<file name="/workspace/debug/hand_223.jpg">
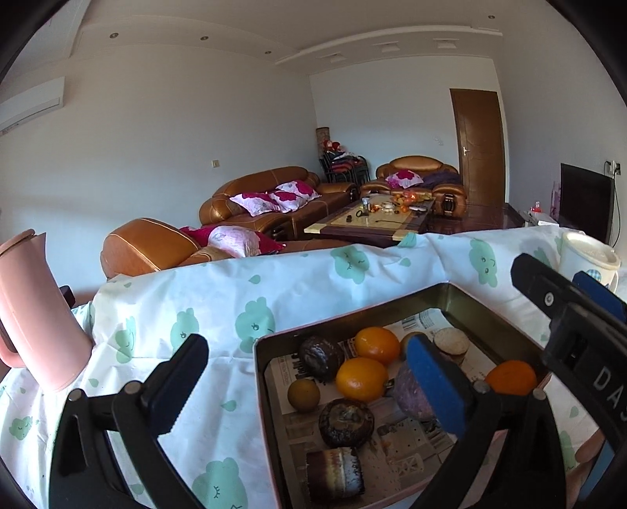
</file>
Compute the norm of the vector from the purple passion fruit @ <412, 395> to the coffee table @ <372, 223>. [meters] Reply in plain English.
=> Roughly 1.56 m in a straight line.
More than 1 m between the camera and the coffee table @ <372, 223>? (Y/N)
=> Y.
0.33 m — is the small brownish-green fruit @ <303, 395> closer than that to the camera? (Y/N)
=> Y.
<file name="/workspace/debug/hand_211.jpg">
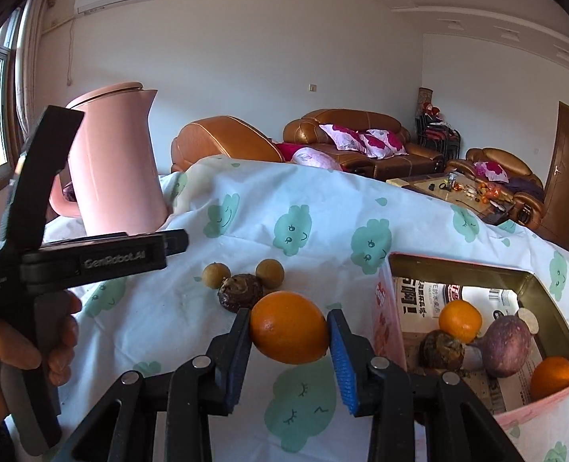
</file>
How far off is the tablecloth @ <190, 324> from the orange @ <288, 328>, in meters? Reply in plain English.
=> Approximately 0.12 m.
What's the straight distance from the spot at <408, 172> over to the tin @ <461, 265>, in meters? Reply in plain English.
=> Roughly 2.66 m in a straight line.
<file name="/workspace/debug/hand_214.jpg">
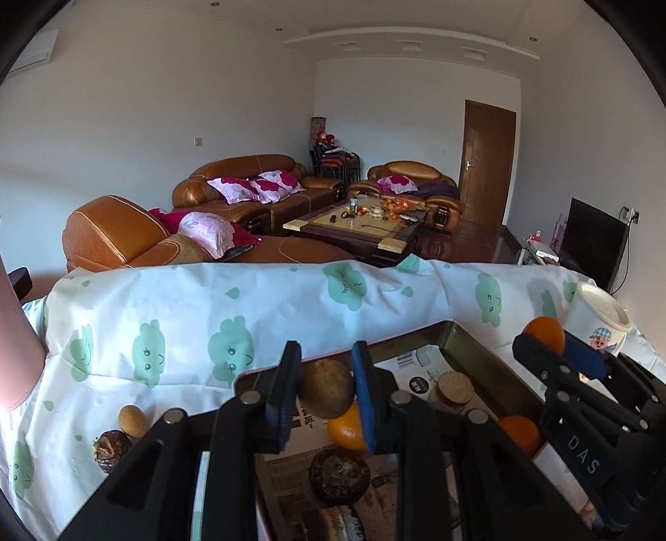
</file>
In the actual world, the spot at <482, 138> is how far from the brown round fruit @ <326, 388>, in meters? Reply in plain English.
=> About 4.55 m, straight-line.
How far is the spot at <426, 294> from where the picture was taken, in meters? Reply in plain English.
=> Looks like 0.25 m.
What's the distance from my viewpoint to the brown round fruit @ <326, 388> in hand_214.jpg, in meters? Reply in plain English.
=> It's 0.10 m away.
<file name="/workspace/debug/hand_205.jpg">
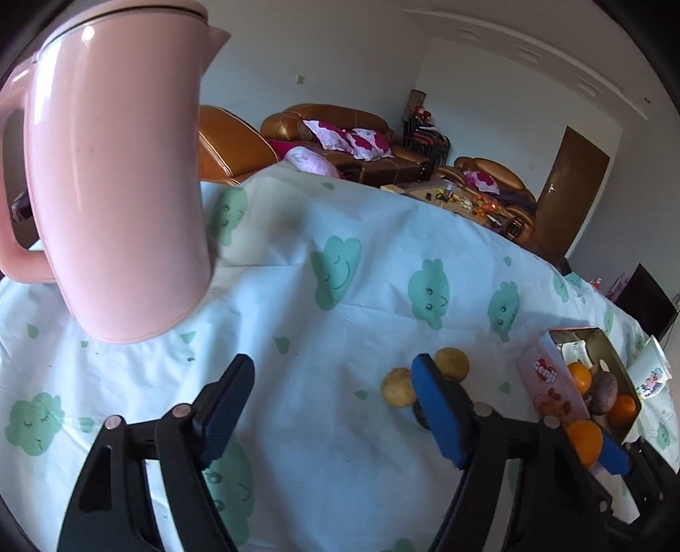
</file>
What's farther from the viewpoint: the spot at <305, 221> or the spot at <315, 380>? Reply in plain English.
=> the spot at <305, 221>
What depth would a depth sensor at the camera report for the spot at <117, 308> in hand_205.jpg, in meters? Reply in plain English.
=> Looks like 0.12 m.
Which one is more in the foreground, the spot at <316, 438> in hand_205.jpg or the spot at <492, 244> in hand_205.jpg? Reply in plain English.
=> It's the spot at <316, 438> in hand_205.jpg.
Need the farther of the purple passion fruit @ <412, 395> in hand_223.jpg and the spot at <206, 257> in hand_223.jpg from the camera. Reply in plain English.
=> I think the spot at <206, 257> in hand_223.jpg.
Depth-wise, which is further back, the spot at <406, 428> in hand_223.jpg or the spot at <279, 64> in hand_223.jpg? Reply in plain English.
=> The spot at <279, 64> in hand_223.jpg lies farther out.
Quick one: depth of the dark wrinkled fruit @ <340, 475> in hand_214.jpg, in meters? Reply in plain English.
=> About 0.11 m.
